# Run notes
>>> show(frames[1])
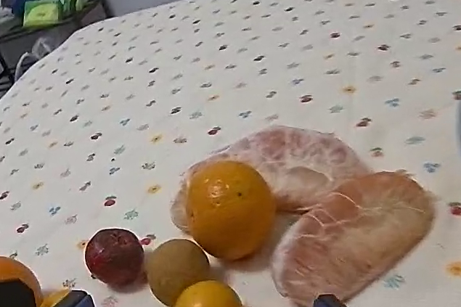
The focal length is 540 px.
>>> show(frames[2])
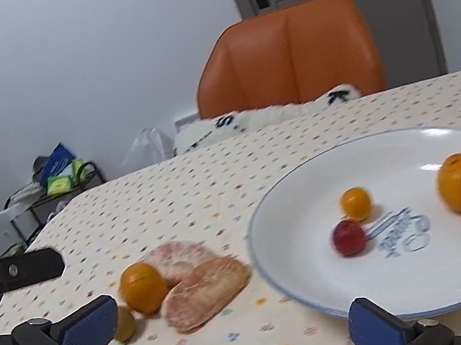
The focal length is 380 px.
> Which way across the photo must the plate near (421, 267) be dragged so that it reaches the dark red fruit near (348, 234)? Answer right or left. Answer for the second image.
Left.
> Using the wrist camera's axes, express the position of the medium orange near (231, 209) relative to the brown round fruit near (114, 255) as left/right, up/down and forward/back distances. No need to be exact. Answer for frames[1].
Right: 0.05m, up: 0.02m and back: 0.02m.
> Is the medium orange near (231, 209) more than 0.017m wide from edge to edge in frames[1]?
Yes.
